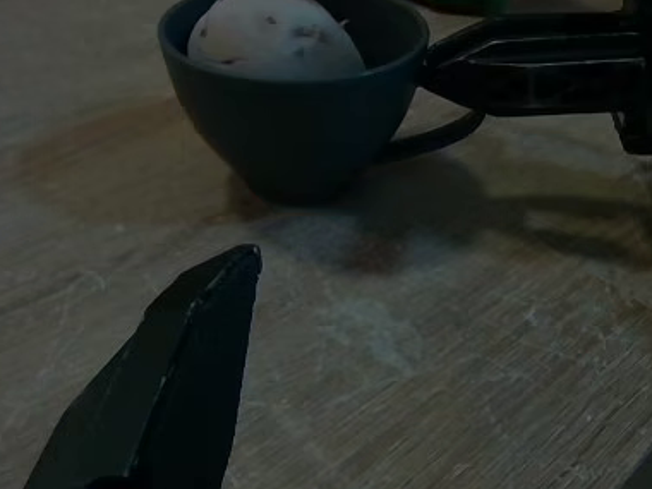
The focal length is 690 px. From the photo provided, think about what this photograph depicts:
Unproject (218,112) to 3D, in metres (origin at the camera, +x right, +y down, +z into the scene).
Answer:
(-0.034, -0.044, 0.228)

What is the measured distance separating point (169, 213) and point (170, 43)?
0.065 m

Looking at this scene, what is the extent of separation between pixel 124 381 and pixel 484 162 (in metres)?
0.246

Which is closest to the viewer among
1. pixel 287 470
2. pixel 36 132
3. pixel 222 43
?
pixel 287 470

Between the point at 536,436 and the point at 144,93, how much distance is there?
245 mm

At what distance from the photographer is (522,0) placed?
1.558 ft

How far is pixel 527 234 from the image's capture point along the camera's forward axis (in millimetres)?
262

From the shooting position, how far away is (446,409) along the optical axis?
7.92 inches

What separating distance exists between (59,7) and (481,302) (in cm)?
32.7

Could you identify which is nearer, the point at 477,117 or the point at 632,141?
the point at 632,141

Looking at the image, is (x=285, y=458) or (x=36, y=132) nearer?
(x=285, y=458)

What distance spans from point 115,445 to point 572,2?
49.2 centimetres

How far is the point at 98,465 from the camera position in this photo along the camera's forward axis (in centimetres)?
7.0

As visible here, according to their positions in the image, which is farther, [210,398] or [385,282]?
[385,282]

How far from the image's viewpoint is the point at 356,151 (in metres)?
0.241

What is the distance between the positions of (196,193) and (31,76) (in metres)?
0.134

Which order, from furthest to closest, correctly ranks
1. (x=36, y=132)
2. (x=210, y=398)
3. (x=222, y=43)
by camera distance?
1. (x=36, y=132)
2. (x=222, y=43)
3. (x=210, y=398)

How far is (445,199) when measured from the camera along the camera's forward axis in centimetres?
27.9

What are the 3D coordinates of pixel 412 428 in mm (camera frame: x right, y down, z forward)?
(25, 51, 197)

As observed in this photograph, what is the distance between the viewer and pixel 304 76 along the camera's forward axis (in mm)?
231

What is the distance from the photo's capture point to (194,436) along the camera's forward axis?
8.3 cm

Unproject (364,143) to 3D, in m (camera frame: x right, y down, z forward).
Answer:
(0.014, -0.036, 0.239)

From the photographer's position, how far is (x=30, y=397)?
0.676 ft
